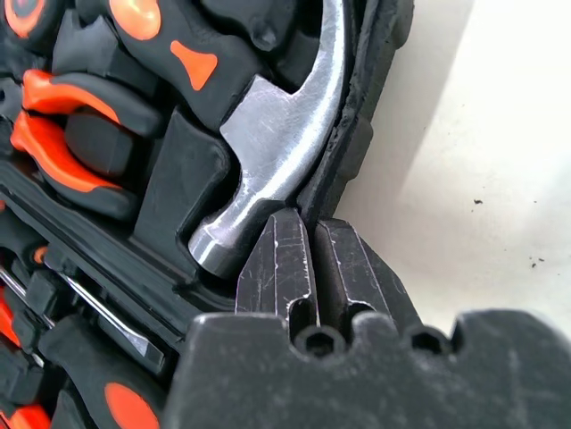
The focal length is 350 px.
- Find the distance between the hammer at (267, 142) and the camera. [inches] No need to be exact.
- 4 inches
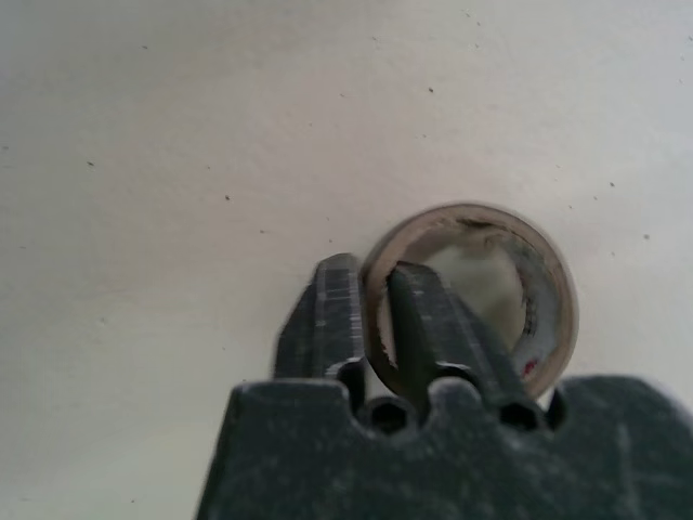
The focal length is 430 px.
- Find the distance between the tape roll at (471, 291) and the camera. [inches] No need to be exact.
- 4 inches
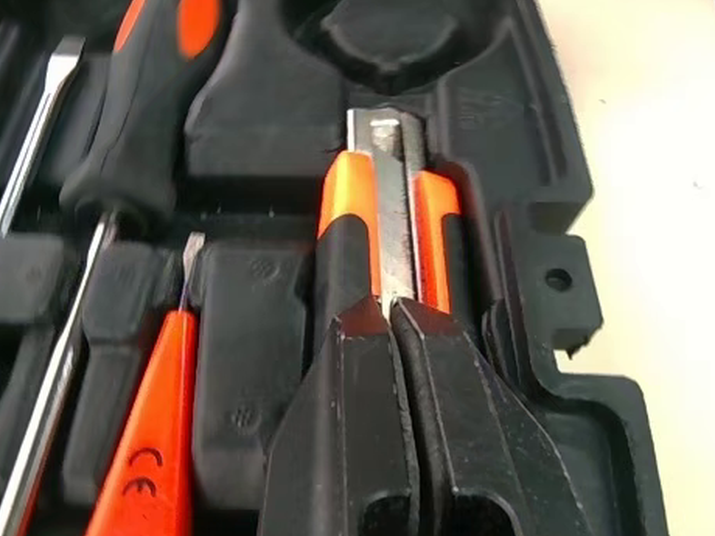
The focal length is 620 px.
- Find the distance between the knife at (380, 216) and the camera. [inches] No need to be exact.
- 5 inches
